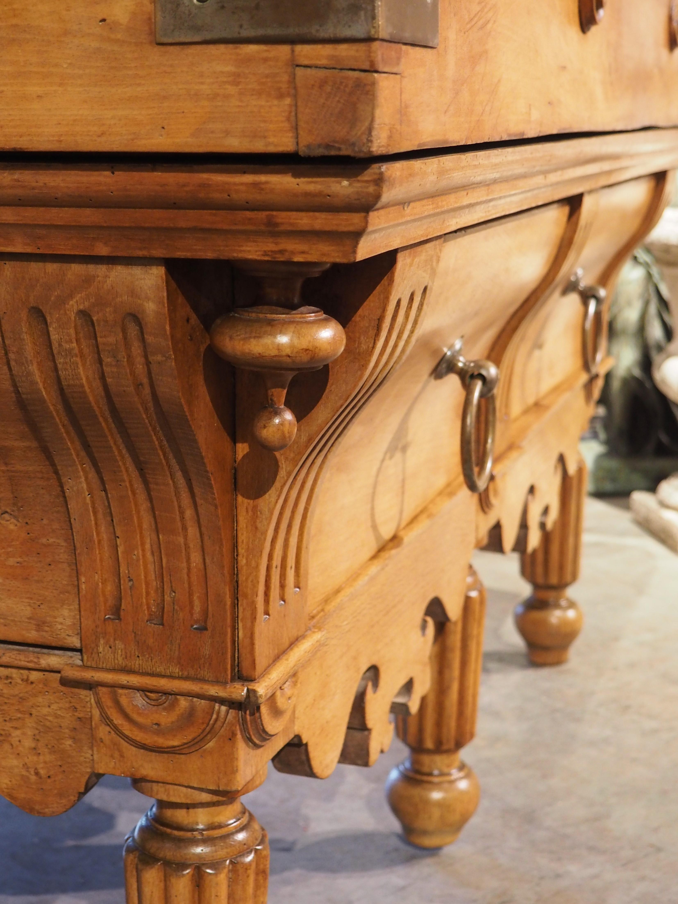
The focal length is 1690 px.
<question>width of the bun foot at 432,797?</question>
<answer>0.11 m</answer>
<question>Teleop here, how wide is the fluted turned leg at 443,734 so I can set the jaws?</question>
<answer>0.09 m</answer>
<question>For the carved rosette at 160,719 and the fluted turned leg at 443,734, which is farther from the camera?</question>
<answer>The fluted turned leg</answer>
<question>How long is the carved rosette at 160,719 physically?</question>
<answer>0.09 m</answer>
